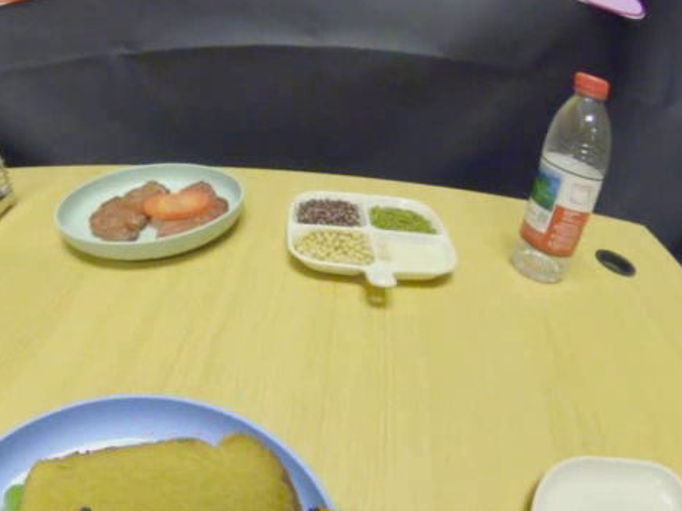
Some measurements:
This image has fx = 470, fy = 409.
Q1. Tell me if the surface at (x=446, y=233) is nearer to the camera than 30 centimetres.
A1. No.

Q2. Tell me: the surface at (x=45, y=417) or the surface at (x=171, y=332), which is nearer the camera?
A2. The surface at (x=45, y=417).

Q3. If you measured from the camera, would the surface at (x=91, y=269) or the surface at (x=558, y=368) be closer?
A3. The surface at (x=558, y=368).

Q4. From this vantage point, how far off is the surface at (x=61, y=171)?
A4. Approx. 59.9 centimetres.

